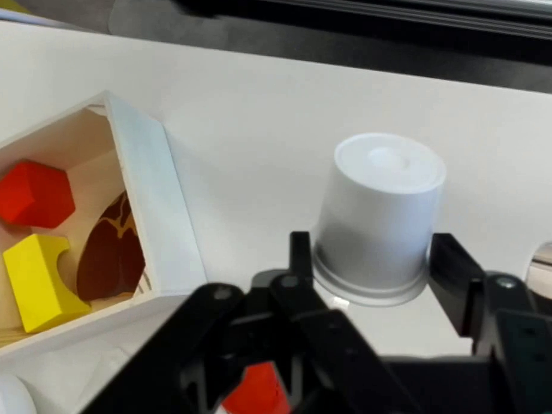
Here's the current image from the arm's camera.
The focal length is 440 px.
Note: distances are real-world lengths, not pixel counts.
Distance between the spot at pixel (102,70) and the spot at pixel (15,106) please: About 8.6 cm apart.
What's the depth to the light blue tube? The camera can't see the light blue tube from here.
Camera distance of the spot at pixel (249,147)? 30.8 cm.
